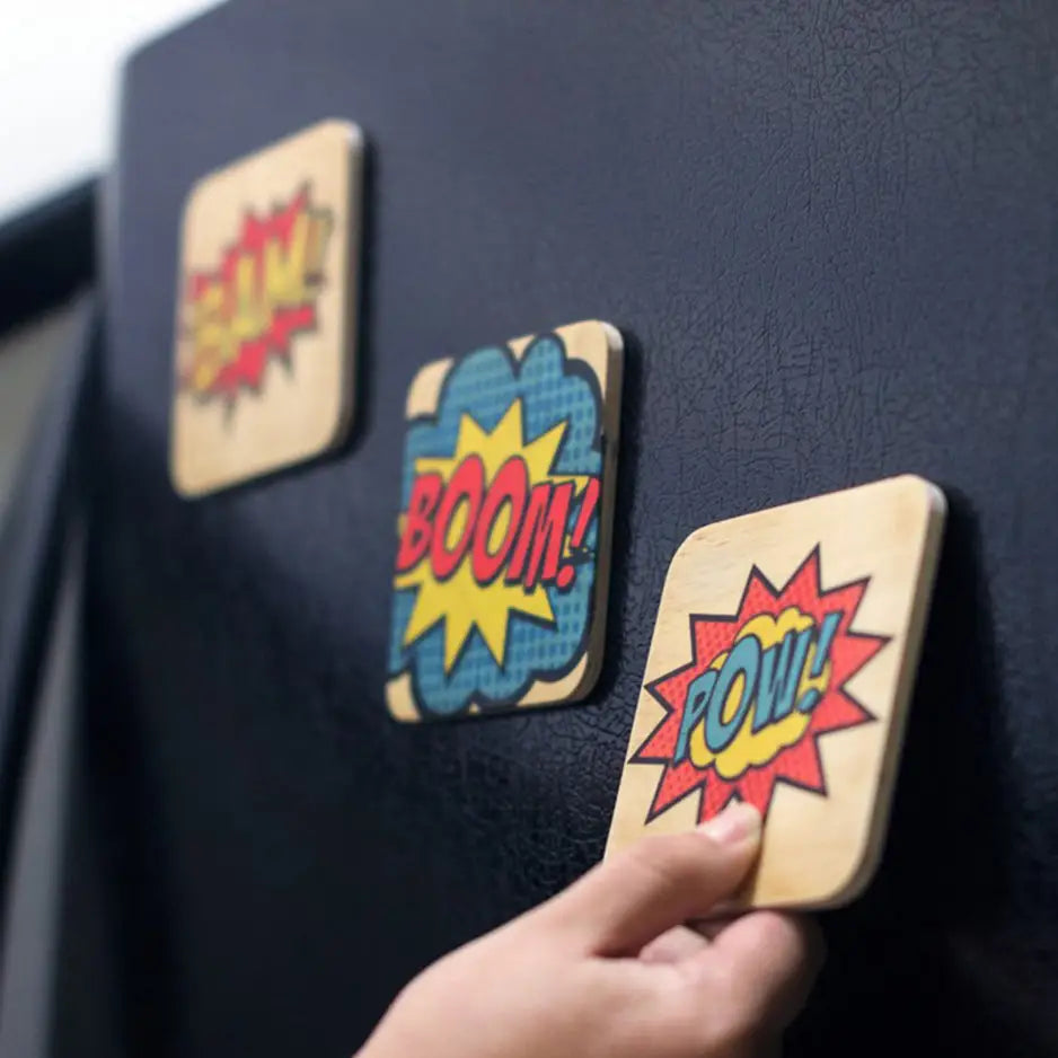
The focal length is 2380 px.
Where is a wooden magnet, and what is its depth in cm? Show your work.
Pixel: (786, 682)
Opposite edges: (735, 902), (851, 490)
Span in pixels = sqrt((851 - 735)^2 + (902 - 490)^2) = 428 px
True span: about 9.0 cm
Distance from the camera = focal length * true span / span in pixels = 2380 * 9.0 / 428 = 50.0 cm
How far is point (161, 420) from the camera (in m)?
0.746
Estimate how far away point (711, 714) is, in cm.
51.7
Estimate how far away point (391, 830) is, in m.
0.625
